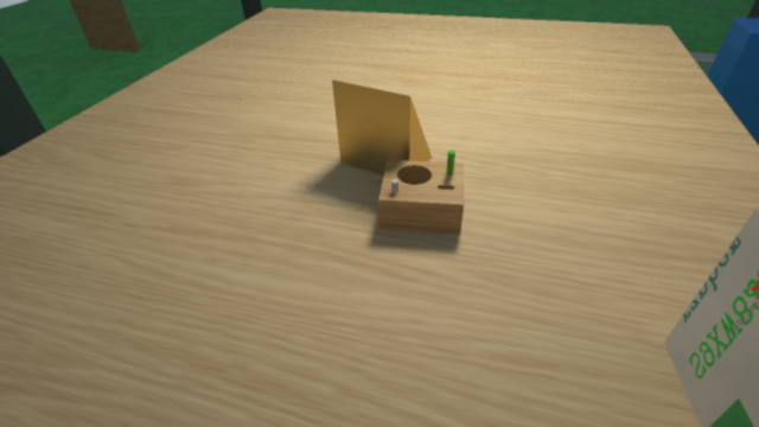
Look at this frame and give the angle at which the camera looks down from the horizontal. Approx. 40°
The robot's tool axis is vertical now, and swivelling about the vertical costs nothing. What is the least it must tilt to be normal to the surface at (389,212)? Approx. 90°
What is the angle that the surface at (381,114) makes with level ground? Approx. 90°
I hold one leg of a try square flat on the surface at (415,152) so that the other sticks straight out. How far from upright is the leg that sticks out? Approx. 90°
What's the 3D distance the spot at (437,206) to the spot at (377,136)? Approx. 12 cm
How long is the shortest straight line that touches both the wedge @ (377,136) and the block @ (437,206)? Approx. 1 cm
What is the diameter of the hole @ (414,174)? Approx. 3 cm
